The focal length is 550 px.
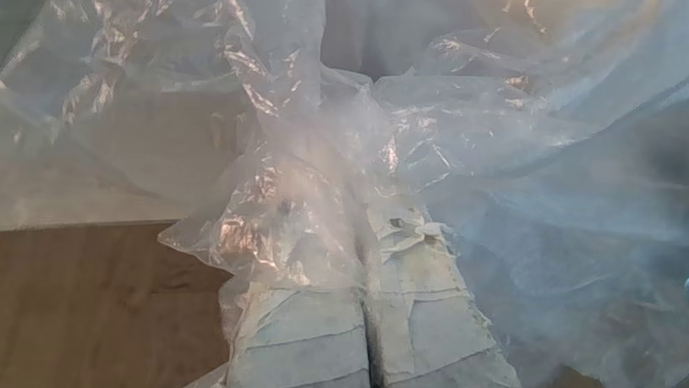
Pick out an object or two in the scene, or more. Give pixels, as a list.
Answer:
- clear trash bag (429, 79)

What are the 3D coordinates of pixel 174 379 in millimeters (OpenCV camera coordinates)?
(-240, 261, 756)

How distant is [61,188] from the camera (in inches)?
37.07

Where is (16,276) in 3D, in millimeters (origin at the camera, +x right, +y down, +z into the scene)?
(-534, 135, 844)

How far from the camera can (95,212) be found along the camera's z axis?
921mm

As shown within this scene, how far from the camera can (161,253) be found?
2.868ft

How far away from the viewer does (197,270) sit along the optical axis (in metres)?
0.857

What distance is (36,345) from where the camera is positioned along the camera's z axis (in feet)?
2.555

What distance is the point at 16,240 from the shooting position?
2.905 feet

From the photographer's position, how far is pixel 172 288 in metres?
0.837

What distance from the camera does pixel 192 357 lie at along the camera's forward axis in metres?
0.774
